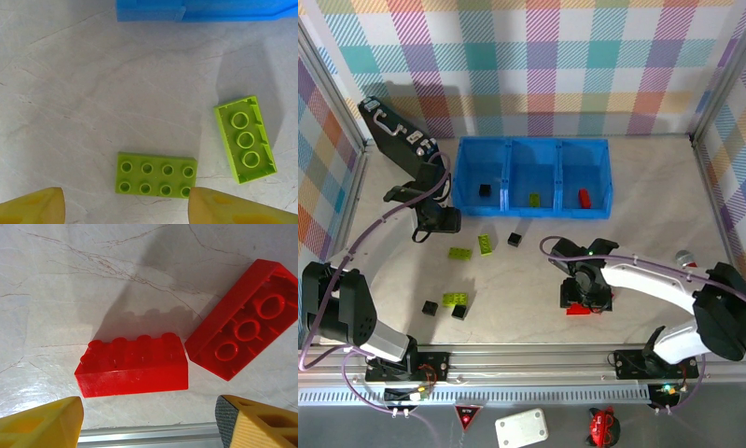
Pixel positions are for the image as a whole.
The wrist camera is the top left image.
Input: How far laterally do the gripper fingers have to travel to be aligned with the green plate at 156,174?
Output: right: 2.5 cm
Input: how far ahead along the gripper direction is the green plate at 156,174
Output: 8.8 cm
